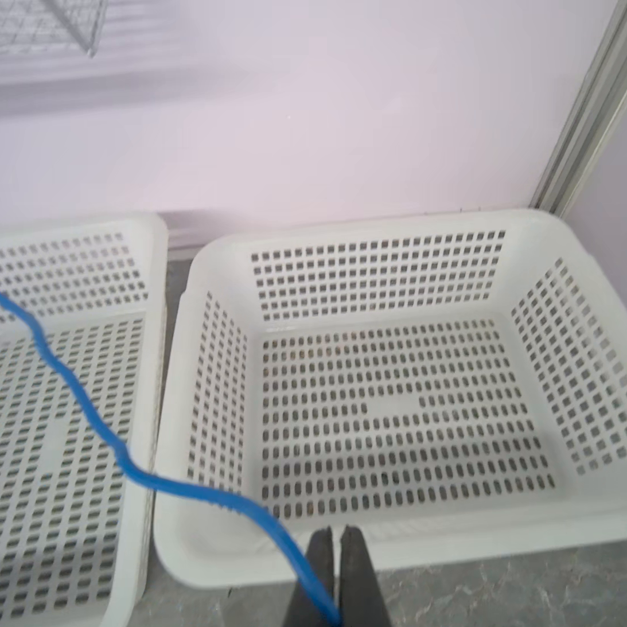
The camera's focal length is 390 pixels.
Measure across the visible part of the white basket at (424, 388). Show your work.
Physical span ~ 26.0 cm
Opposite edges: (407, 219), (446, 562)
Span in the image = sqrt((446 - 407)**2 + (562 - 219)**2) = 345 px
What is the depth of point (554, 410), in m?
0.35
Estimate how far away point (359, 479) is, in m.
0.33
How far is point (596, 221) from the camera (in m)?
0.46
